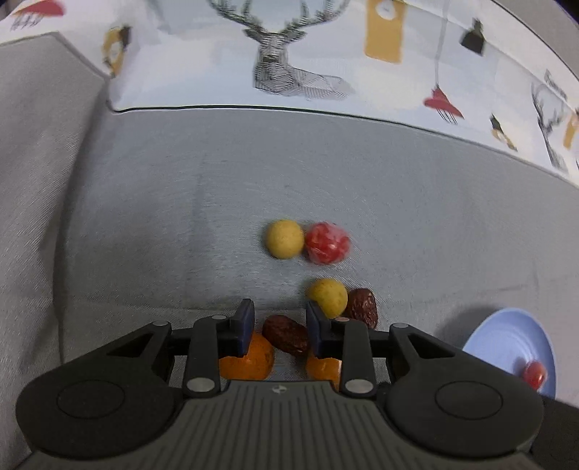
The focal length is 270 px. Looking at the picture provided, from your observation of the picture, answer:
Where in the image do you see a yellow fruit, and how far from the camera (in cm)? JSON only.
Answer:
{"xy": [328, 297], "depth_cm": 17.1}

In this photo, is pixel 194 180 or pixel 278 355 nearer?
pixel 278 355

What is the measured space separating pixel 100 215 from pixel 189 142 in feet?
0.343

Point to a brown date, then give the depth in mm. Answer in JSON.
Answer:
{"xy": [286, 334], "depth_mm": 156}

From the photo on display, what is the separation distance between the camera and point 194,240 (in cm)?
19.3

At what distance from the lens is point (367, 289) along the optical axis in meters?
0.180

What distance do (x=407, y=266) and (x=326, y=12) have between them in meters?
0.336

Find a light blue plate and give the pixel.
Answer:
(514, 347)

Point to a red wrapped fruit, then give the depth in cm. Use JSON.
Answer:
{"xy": [328, 248], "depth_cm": 18.2}

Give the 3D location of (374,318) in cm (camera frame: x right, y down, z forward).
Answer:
(6.3, 5.3, 17.4)

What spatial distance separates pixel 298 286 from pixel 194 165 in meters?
0.135

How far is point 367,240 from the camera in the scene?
0.212 meters

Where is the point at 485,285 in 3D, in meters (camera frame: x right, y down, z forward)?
(0.199, 0.043, 0.207)

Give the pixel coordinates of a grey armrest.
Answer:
(36, 181)

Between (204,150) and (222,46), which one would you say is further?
(222,46)

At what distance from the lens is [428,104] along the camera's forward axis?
1.013ft

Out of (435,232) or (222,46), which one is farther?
(222,46)

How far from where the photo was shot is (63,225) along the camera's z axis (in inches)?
7.00

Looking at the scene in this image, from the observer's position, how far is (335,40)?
11.16 inches

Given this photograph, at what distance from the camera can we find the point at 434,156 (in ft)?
0.873

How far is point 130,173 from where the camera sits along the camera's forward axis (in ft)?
0.681

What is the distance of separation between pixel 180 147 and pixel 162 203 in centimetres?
6.1
